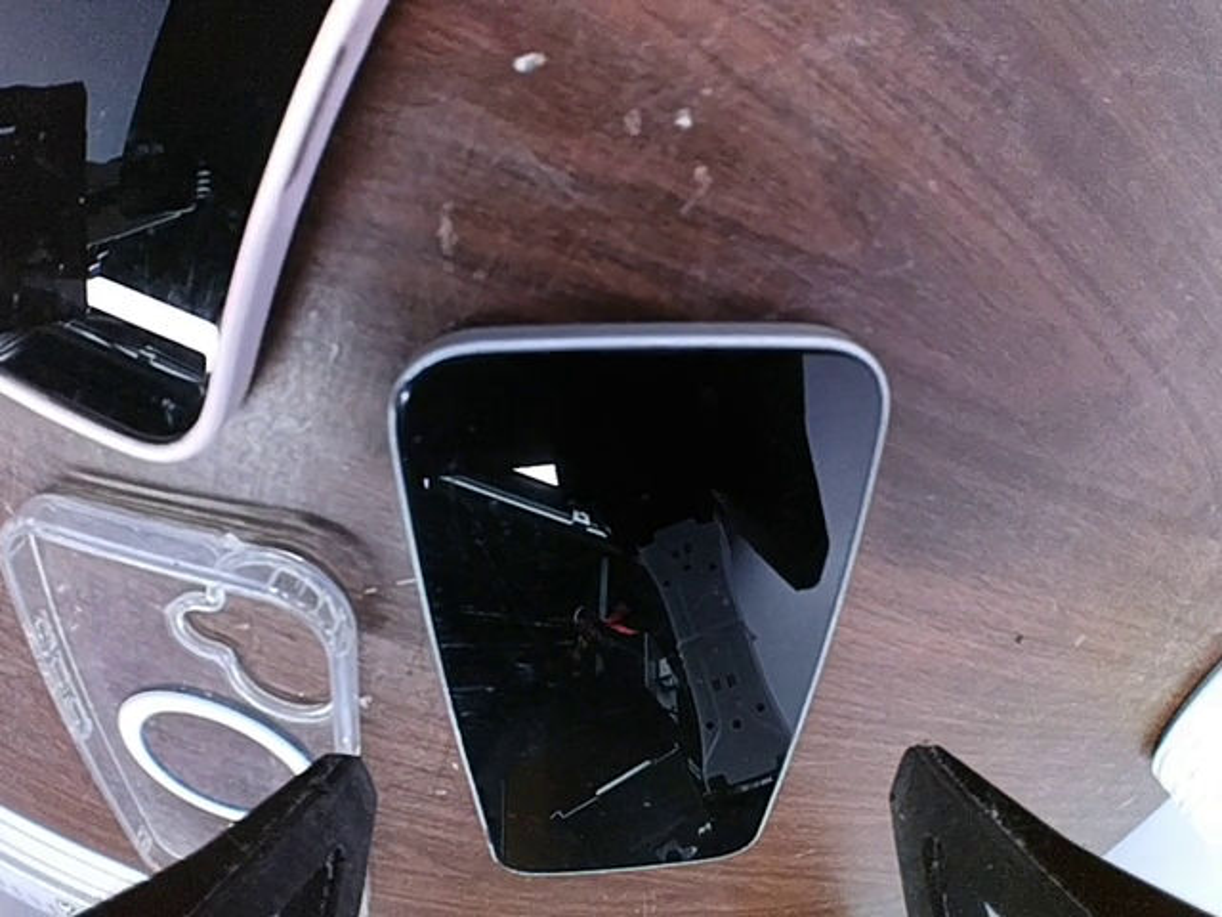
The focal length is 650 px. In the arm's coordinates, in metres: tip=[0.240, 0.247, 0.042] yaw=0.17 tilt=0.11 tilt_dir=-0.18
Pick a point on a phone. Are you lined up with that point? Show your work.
Phone: at (634, 497)
Where the gripper would land: (615, 690)
Error right in the picture: about 0.004 m
Error up in the picture: about 0.042 m
Picture right, in the arm's axes = (cos(yaw), sin(yaw)) = (cos(0.17), sin(0.17)) = (0.986, 0.169)
Picture up, in the arm's axes = (-sin(yaw), cos(yaw)) = (-0.169, 0.986)
Move = error right * picture right + error up * picture up = 0.004 * (0.986, 0.169) + 0.042 * (-0.169, 0.986) = (-0.003, 0.042) m
Goal = tip + move = (0.240, 0.247) + (-0.003, 0.042) = (0.237, 0.289) m
Length of the move = sqrt((-0.003)^2 + 0.042^2) = 0.042 m
Lined up (within 0.02 m)? 0.042 >= 0.02, so no
